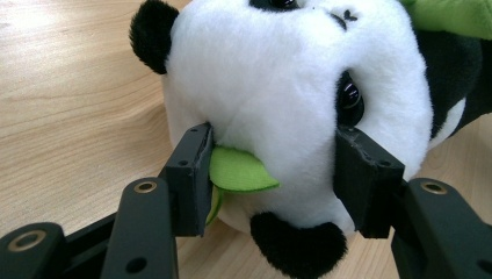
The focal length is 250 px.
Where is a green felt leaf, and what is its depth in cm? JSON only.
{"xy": [239, 176], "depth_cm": 8.4}
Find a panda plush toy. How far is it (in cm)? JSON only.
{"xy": [281, 69], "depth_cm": 8.1}
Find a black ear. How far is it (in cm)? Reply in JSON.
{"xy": [152, 20], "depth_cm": 9.6}
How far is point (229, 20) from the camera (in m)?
0.084
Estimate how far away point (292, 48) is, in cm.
8.3
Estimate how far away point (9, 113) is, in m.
0.129
